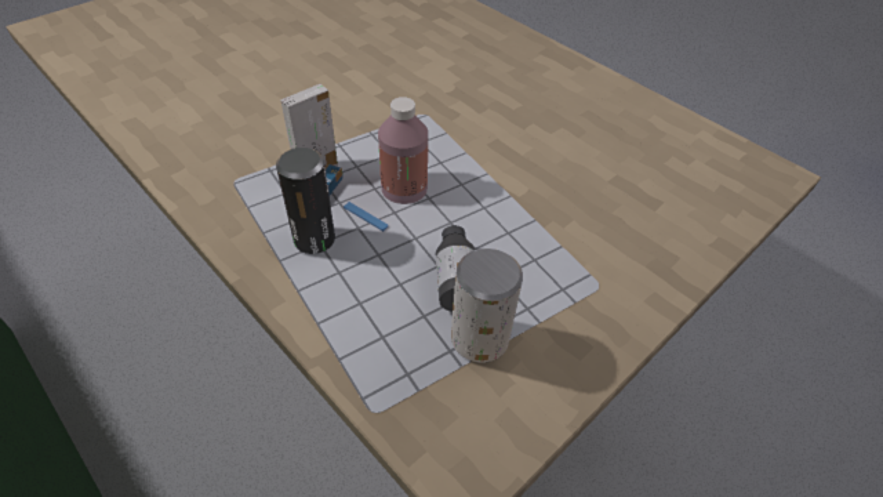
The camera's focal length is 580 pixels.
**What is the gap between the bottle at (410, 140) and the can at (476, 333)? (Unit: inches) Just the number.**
7.9

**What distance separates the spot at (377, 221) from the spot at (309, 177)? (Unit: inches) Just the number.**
5.9

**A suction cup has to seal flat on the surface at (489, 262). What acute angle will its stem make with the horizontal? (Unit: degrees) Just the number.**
90

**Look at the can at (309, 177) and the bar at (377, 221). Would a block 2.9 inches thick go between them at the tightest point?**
no

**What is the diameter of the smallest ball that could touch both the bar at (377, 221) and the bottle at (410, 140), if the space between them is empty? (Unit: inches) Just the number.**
1.5

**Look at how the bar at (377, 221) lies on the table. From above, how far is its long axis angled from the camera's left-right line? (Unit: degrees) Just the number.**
37

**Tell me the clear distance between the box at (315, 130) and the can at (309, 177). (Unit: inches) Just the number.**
3.3

